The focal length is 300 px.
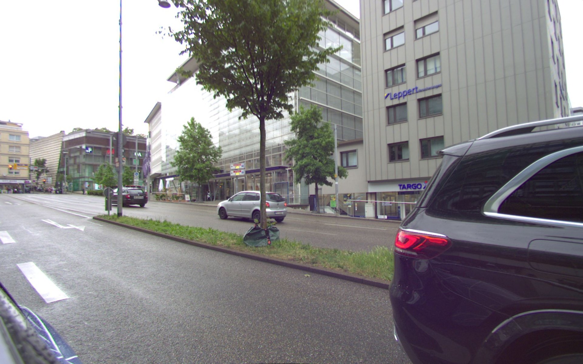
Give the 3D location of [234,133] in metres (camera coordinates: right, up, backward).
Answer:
(-7.32, 6.36, -42.02)

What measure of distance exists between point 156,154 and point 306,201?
55885 millimetres

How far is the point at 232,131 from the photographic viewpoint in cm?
4358

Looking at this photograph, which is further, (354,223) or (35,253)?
(354,223)

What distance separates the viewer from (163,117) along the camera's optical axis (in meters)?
66.2

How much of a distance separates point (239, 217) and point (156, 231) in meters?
5.10

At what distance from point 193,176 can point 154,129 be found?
52.4 metres

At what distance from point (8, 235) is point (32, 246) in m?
3.05

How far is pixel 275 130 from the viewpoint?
3463 centimetres

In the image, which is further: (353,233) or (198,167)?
(198,167)

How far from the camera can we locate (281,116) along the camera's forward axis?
7.44m

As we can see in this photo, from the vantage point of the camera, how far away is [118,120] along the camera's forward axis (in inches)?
507

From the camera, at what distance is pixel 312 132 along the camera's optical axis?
21515 mm

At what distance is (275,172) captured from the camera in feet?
115

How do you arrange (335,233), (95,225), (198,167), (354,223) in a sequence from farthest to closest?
1. (198,167)
2. (354,223)
3. (95,225)
4. (335,233)

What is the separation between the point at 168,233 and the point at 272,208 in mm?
4934

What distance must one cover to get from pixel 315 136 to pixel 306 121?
1184mm

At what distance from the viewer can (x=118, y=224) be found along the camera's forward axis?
11.1 m

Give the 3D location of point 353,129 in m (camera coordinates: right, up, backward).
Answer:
(9.00, 6.74, -41.08)

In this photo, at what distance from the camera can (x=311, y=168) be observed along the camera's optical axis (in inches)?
792

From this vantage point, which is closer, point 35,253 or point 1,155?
point 35,253

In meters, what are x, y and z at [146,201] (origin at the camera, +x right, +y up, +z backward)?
(-10.49, -1.48, -22.56)

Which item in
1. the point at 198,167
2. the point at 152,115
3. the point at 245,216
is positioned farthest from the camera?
the point at 152,115
